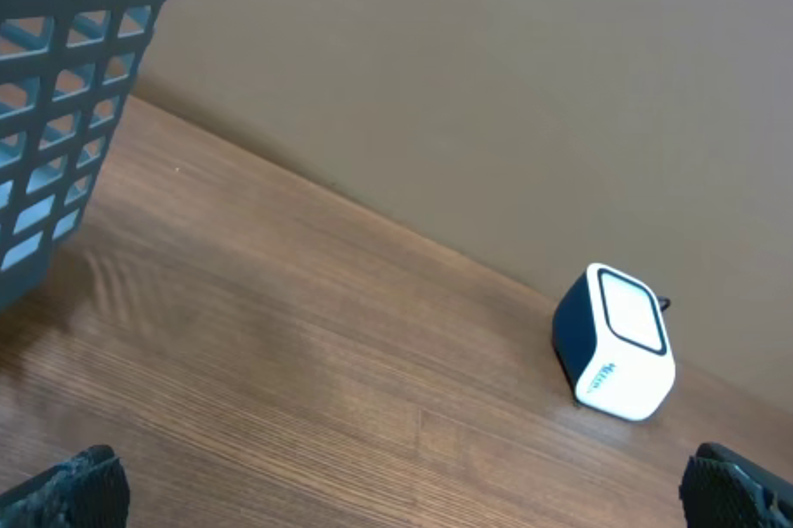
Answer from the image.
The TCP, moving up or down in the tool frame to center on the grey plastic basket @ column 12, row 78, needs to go 50mm up.
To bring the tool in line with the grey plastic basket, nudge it left.
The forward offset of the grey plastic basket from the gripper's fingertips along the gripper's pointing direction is 124mm.
